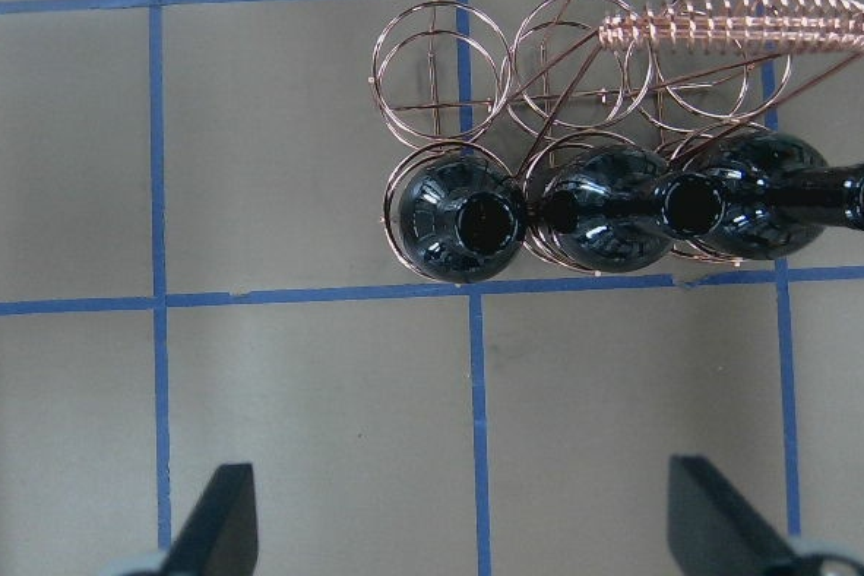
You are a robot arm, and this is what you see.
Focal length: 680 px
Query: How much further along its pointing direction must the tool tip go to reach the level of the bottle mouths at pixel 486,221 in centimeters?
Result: 11.4
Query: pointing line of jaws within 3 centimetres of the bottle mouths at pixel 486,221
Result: No.
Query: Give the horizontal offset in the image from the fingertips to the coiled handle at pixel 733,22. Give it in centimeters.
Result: 8.6 to the right
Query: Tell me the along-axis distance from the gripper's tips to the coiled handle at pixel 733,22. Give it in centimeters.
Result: 5.2
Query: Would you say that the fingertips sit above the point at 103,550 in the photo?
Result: Yes.
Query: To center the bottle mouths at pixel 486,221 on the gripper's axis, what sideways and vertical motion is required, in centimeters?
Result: 1.9 to the right, then 5.0 up
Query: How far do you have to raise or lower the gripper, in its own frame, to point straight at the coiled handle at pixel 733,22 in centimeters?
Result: 11.5 up
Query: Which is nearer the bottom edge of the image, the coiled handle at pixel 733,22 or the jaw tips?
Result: The jaw tips.
